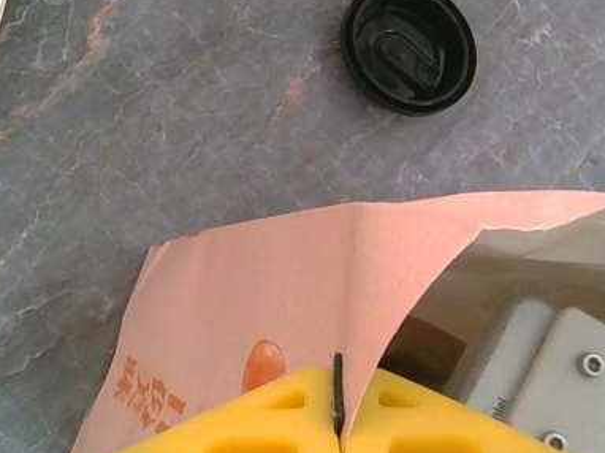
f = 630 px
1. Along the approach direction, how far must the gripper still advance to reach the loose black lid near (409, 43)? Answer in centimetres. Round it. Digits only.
33
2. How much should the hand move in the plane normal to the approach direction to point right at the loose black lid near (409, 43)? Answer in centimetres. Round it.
4 right, 3 down
